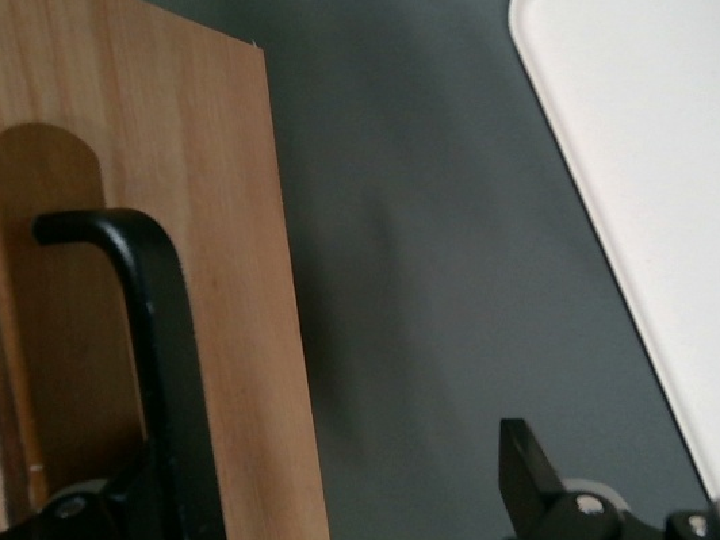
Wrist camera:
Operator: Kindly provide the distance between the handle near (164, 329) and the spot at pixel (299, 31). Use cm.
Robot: 31.2 cm
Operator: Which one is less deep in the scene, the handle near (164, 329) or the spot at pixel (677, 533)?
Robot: the spot at pixel (677, 533)
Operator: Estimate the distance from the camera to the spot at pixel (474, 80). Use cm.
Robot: 32.4 cm
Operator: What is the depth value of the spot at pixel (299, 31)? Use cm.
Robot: 36.7 cm
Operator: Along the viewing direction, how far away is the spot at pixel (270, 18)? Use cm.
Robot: 37.4 cm
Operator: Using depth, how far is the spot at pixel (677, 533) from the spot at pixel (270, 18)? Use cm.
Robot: 38.5 cm
